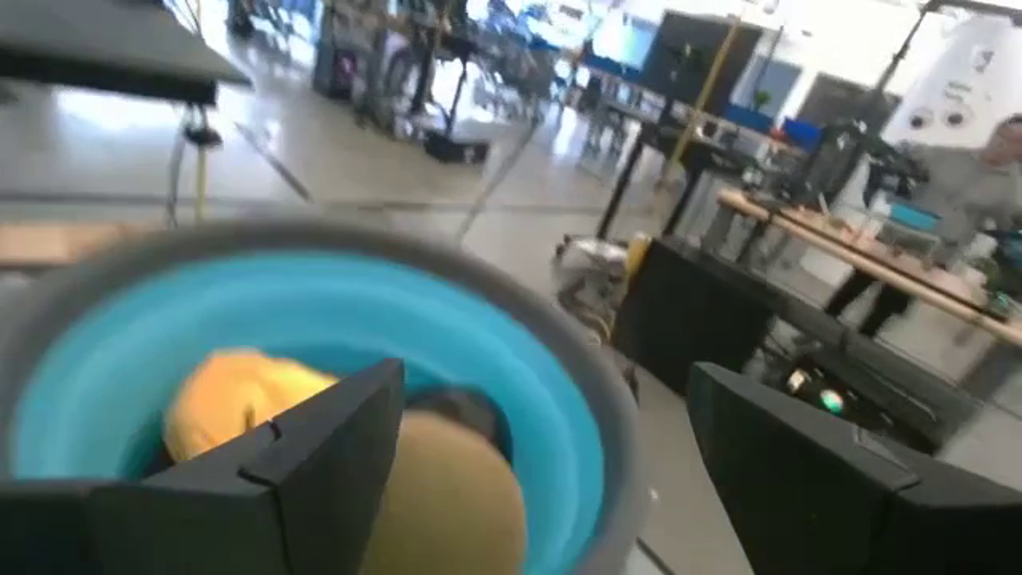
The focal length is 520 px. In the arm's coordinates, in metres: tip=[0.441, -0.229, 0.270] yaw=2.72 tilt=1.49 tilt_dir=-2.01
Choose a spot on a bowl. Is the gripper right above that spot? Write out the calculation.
Bowl: at (527, 384)
Where the gripper would land: (510, 482)
Gap right in the image: about 0.019 m
Gap up in the image: about 0.096 m
Image right, in the arm's axes = (cos(yaw), sin(yaw)) = (cos(2.72), sin(2.72)) = (-0.912, 0.409)
Image up, in the arm's axes = (-sin(yaw), cos(yaw)) = (-0.409, -0.912)
Move = gap right * image right + gap up * image up = 0.019 * (-0.912, 0.409) + 0.096 * (-0.409, -0.912) = (-0.057, -0.080) m
Goal = tip + move = (0.441, -0.229) + (-0.057, -0.080) = (0.384, -0.309) m
Length of the move = sqrt((-0.057)^2 + (-0.080)^2) = 0.098 m
Lined up (within 0.02 m)? 0.098 >= 0.02, so no
